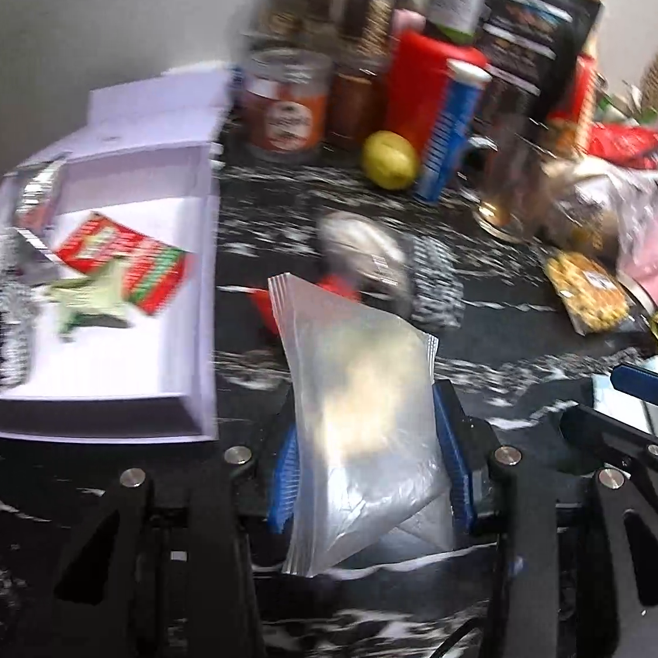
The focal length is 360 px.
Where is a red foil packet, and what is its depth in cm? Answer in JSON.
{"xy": [157, 269], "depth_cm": 22.3}
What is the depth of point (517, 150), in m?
0.275
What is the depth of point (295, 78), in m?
0.292
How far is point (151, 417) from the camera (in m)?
0.141
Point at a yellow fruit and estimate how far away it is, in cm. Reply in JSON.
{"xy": [391, 163], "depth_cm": 32.4}
